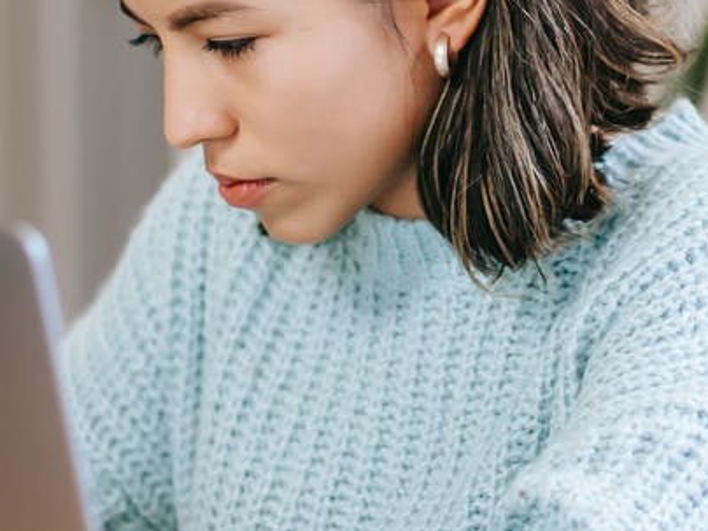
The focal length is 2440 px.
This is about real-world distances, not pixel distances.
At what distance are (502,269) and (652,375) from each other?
21cm

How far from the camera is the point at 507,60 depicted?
133 cm

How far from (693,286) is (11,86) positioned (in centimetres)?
279

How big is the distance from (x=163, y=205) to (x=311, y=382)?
0.62 ft

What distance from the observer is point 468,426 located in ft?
4.60

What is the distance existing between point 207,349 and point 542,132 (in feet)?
1.01

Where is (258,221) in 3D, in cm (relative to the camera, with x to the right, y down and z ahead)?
(-6, -3, 153)

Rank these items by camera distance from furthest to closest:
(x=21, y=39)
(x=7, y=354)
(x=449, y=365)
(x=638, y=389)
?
(x=21, y=39)
(x=449, y=365)
(x=638, y=389)
(x=7, y=354)

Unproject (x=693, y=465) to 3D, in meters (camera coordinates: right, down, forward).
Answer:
(0.16, 0.09, 1.14)

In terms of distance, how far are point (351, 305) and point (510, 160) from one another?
19cm

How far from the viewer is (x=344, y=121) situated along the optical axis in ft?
4.32

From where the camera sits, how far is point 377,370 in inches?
57.0

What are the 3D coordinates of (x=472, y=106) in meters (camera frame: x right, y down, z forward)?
(0.06, -0.09, 1.34)

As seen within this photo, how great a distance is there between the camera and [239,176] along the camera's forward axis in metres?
1.32

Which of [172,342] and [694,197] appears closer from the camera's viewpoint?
[694,197]

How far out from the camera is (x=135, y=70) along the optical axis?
12.7 ft

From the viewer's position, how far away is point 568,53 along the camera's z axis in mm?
1354

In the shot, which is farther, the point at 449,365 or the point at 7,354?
the point at 449,365

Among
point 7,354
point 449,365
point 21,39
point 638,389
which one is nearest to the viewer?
point 7,354

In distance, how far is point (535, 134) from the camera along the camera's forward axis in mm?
1342

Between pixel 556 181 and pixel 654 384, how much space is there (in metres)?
0.20

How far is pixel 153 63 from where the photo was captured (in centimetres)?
386

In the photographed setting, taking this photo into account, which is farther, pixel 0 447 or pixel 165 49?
pixel 165 49
